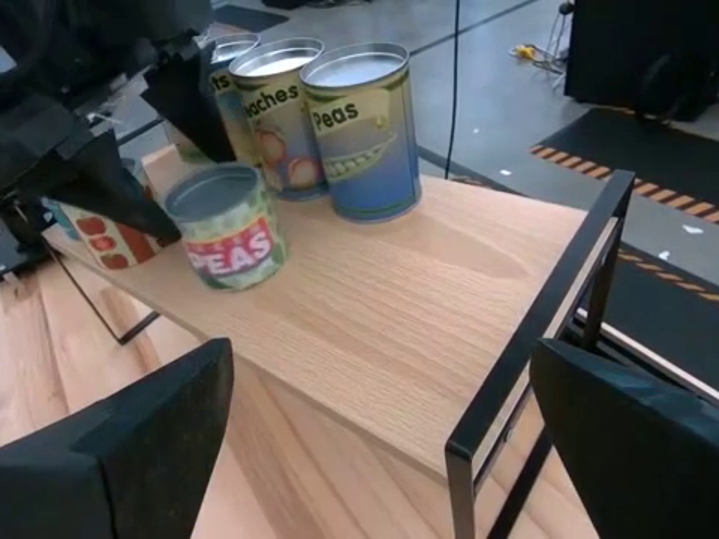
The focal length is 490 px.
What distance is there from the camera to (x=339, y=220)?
352mm

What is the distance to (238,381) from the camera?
1.446 ft

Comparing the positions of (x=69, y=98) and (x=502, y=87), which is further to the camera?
(x=502, y=87)

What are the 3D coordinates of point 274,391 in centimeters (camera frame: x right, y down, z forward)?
(-7.5, 10.8, 42.6)

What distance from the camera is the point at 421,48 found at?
341.5 centimetres

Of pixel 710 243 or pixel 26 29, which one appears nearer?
pixel 26 29

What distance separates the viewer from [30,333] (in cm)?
53.9

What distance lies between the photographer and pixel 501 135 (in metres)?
2.381

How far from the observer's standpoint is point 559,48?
2988mm

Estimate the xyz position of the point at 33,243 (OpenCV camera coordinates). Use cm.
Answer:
(-44.0, -3.5, 63.7)

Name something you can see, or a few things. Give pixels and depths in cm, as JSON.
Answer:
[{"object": "shelf", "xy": [378, 337], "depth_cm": 26.4}]

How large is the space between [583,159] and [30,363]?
2.155 m

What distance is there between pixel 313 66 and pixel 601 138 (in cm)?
224.4

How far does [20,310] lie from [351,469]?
472 millimetres

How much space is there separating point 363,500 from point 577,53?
2.620m

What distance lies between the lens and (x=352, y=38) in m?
3.755

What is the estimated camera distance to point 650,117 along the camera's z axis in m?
2.262

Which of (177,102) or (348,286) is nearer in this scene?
(348,286)
